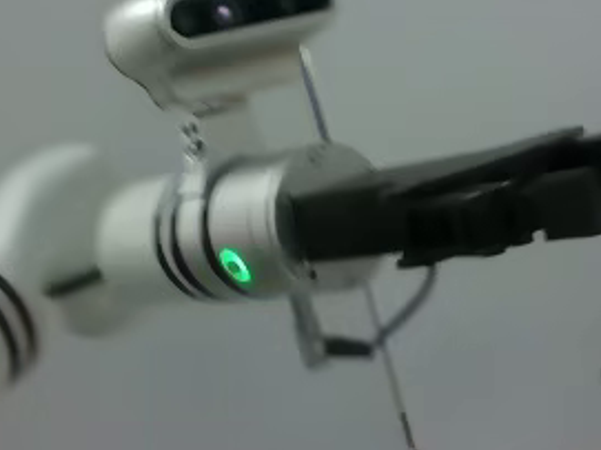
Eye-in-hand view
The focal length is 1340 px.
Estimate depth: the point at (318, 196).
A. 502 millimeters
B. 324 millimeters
A

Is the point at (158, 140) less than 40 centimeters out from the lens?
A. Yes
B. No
B

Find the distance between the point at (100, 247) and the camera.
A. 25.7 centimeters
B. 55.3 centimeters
B

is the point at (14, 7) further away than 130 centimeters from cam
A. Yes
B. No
B

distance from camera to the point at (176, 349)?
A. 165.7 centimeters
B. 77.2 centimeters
B

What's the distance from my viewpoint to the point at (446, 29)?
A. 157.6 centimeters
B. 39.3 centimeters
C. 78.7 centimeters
C

